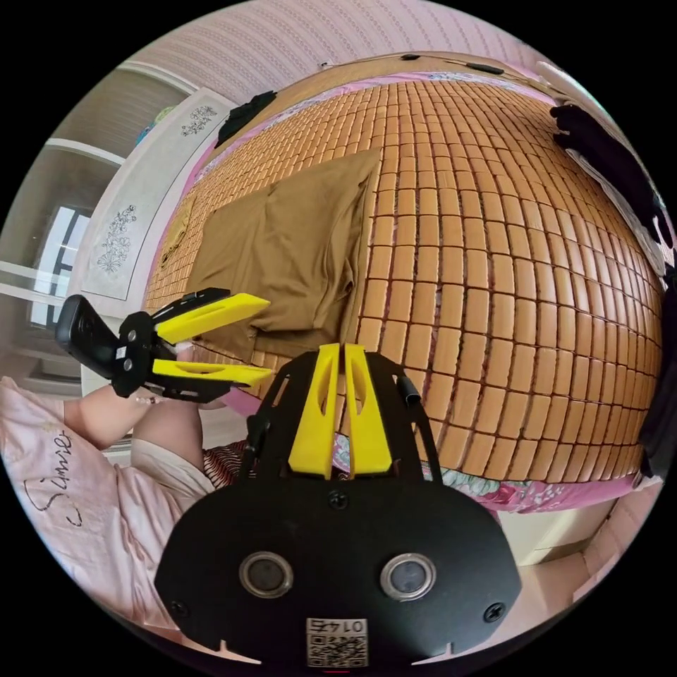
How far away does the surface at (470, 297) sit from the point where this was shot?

Approximately 0.152 m

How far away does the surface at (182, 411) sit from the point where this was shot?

Approximately 0.405 m

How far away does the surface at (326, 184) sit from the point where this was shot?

Approximately 0.236 m

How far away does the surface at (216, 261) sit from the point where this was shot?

Approximately 0.345 m

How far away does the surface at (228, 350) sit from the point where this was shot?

Approximately 0.292 m

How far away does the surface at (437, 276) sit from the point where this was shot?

Approximately 0.167 m

